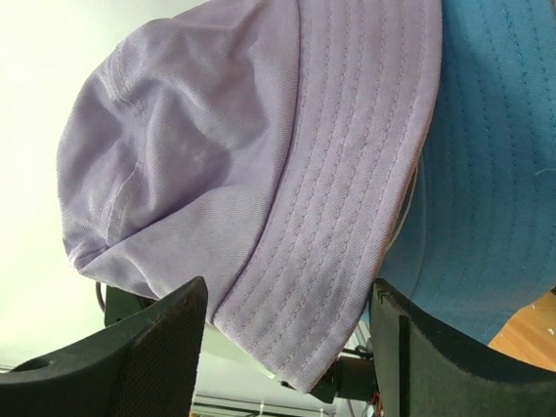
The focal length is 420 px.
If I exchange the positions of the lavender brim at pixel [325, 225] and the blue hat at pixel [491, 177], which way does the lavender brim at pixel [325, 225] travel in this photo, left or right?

Right

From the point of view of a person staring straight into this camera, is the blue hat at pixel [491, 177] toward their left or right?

Left

